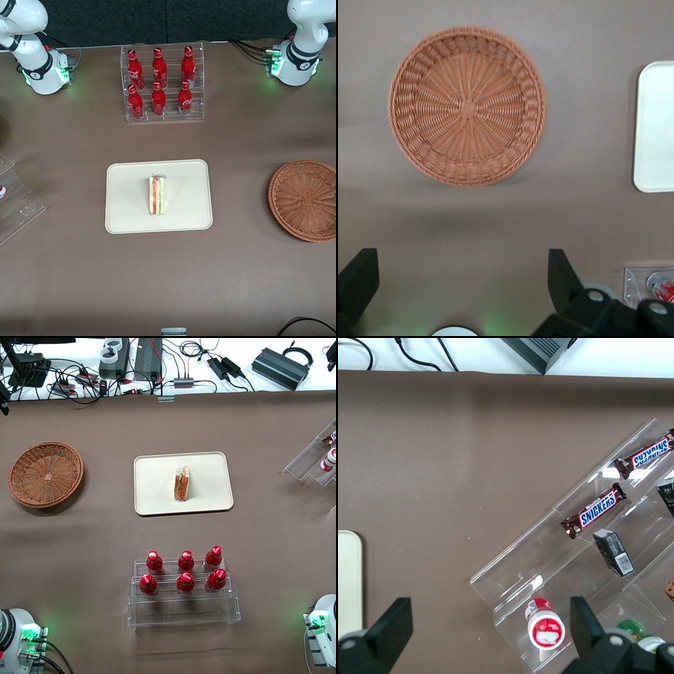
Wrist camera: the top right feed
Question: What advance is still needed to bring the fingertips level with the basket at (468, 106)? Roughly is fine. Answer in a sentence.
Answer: In the gripper's forward direction, the gap from the tips to the basket at (468, 106) measures 43 cm.

